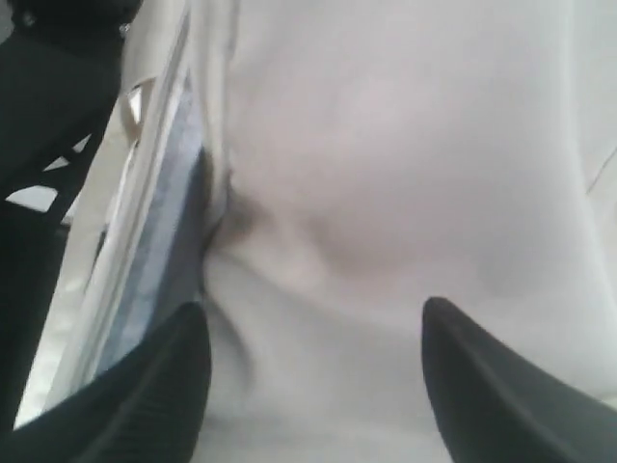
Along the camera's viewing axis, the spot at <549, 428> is 6 centimetres out.
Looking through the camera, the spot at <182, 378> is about 10 centimetres away.
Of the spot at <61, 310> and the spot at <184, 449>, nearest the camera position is the spot at <184, 449>.
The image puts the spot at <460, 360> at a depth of 9 centimetres.
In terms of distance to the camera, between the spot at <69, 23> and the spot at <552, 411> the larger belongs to the spot at <69, 23>.
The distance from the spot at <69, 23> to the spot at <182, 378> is 38 centimetres.
